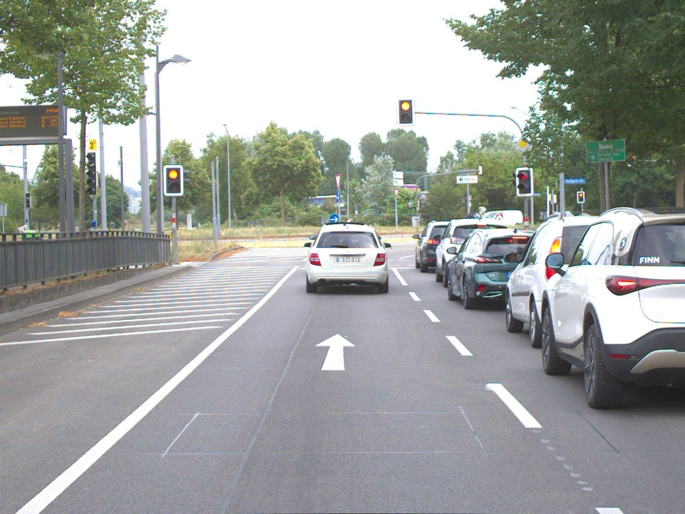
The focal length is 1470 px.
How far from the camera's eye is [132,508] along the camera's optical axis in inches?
306

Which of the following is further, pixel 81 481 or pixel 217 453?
pixel 217 453

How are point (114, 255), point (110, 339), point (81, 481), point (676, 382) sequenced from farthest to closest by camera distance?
point (114, 255), point (110, 339), point (676, 382), point (81, 481)

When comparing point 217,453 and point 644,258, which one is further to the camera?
point 644,258

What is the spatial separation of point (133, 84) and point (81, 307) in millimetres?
7923

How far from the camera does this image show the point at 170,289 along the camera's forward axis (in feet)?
105

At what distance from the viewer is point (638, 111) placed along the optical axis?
3101 cm

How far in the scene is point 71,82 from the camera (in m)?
31.2

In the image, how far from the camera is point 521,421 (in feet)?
36.1

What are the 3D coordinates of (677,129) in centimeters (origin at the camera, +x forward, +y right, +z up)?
(3046, 699, 263)

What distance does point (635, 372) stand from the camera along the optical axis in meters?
11.2

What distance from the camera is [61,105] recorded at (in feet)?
96.2

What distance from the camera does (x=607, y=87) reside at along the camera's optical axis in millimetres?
30084

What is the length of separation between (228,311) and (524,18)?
1192cm

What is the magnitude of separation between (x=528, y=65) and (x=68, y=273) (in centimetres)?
1166

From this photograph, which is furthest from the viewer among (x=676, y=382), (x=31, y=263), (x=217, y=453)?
(x=31, y=263)

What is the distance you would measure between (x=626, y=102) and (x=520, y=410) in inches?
782

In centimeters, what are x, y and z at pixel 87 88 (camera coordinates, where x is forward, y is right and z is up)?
(3233, -562, 368)

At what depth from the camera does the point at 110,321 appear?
22.2 m

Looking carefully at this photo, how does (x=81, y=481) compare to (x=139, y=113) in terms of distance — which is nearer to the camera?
(x=81, y=481)

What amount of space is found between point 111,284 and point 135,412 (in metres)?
19.0

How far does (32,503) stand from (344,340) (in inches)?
440

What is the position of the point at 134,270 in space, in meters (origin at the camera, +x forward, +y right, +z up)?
(34.38, -4.87, -0.33)
